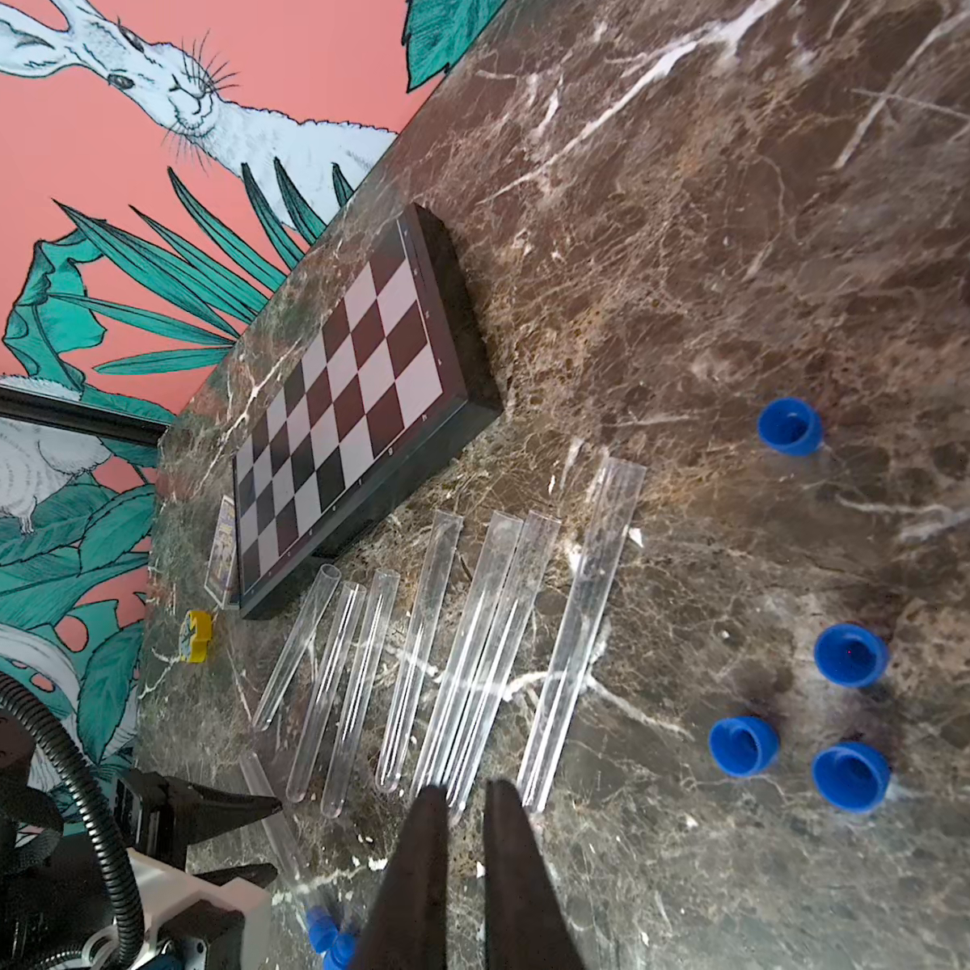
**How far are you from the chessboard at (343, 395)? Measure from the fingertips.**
29.6 centimeters

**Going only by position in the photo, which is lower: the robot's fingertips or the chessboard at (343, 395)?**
the robot's fingertips

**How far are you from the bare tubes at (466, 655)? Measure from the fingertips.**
18.9 centimeters

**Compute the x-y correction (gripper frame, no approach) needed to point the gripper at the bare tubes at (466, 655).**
right by 0.3 centimeters, then down by 10.6 centimeters

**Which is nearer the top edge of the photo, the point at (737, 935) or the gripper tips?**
the gripper tips

